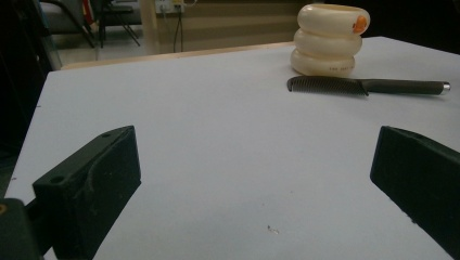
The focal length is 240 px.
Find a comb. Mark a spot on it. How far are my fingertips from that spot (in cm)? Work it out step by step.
Where the fingertips would meet: at (251, 143), depth ≈ 11.2 cm
Comb: at (315, 83), depth ≈ 34.1 cm
Ahead = object depth − fingertip depth = 34.1 − 11.2 = 22.9 cm
Right of the fingertips ≈ 11.5 cm
Down from the fingertips ≈ -7.3 cm
Straight-line distance = √(ahead² + right² + down²) = √(22.9² + 11.5² + (-7.3)²) = 26.6 cm
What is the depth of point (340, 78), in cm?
35.6
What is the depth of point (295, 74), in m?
0.385
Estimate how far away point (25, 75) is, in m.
1.078
